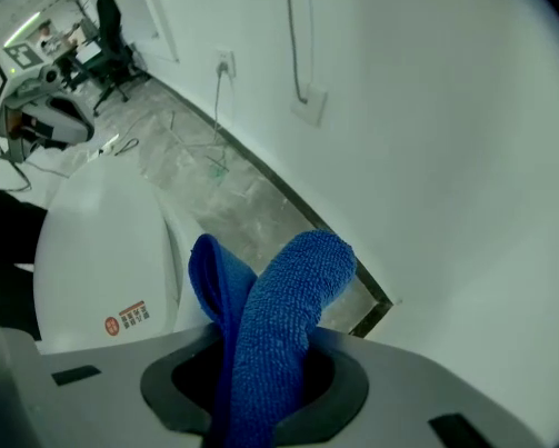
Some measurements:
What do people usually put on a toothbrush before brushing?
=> Toothpaste
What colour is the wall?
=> The wall is white.
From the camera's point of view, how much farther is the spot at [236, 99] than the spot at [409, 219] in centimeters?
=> That's about 21.5 cm.
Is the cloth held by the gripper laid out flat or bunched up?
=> Bunched up
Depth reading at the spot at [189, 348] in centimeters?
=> 5.6 cm or so.
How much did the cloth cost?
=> The photo can't show what the cloth cost.
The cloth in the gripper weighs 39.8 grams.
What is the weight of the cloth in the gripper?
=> The cloth weighs 39.8 grams.
